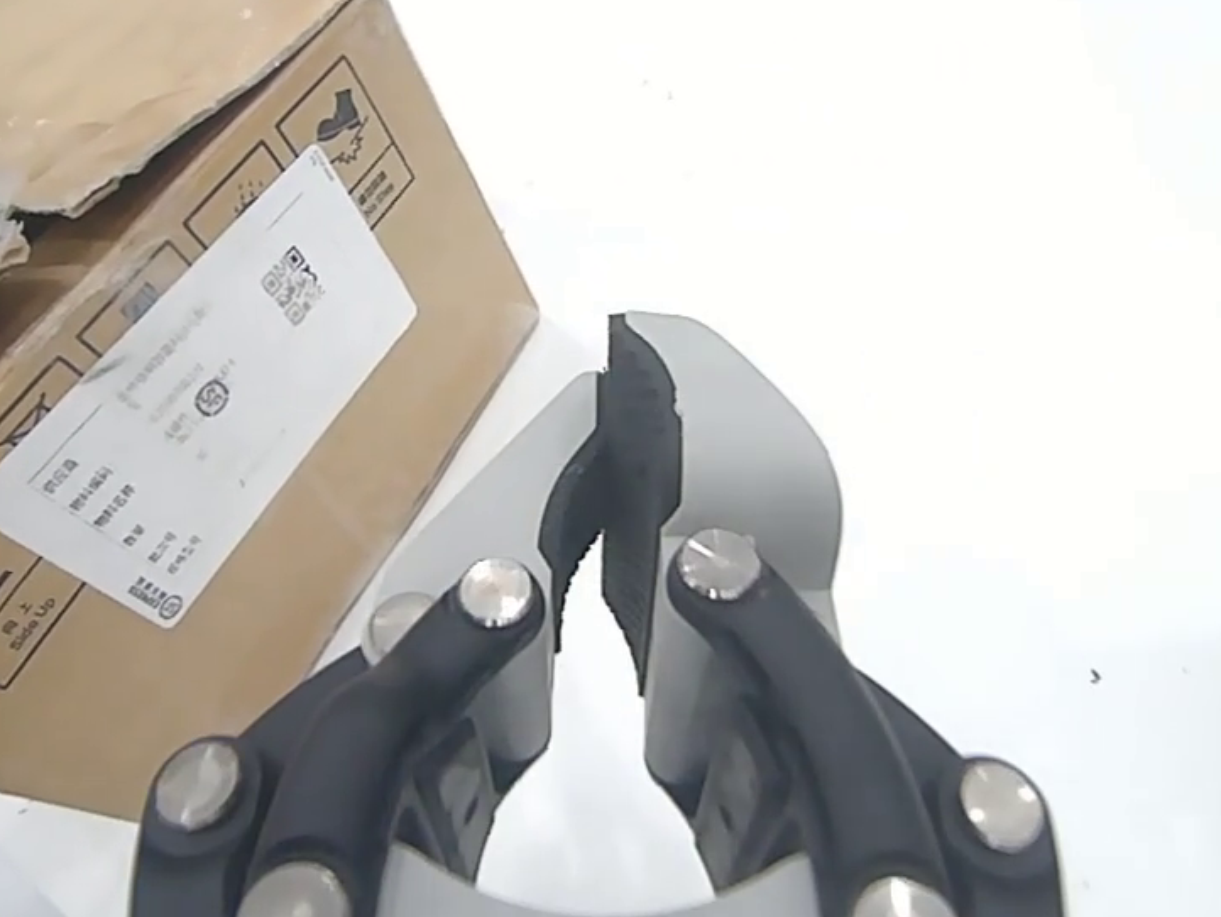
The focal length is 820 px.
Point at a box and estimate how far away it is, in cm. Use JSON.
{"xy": [147, 269], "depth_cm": 20.7}
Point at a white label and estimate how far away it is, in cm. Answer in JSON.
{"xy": [163, 455], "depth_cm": 22.5}
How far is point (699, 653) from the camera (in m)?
0.084
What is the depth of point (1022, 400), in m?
0.290
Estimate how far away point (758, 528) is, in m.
0.096
